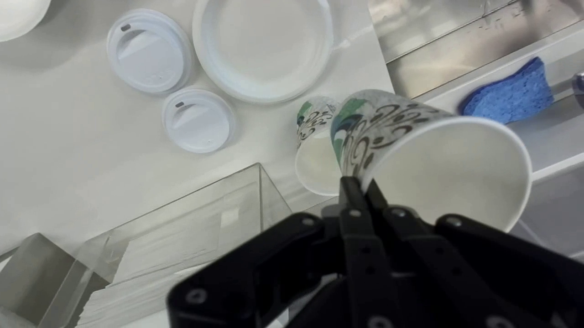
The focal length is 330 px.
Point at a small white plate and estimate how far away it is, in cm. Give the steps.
Pixel: (262, 39)
Opposite edges: (195, 51), (330, 51)
Apparent size = 330 − 195 = 135 px
True size ≈ 15.2 cm
Depth = focal length × true size / apparent size = 330 × 15.2 / 135 = 37.2 cm
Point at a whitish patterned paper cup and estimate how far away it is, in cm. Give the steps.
Pixel: (317, 166)
Opposite edges: (315, 97), (319, 194)
Apparent size = √((319 − 315)² + (194 − 97)²) = 97 px
True size ≈ 11.9 cm
Depth = focal length × true size / apparent size = 330 × 11.9 / 97 = 40.5 cm
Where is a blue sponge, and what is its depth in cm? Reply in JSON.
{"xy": [505, 101], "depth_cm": 44.0}
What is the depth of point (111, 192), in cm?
47.6
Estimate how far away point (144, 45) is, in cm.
35.7
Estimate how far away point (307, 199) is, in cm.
52.5
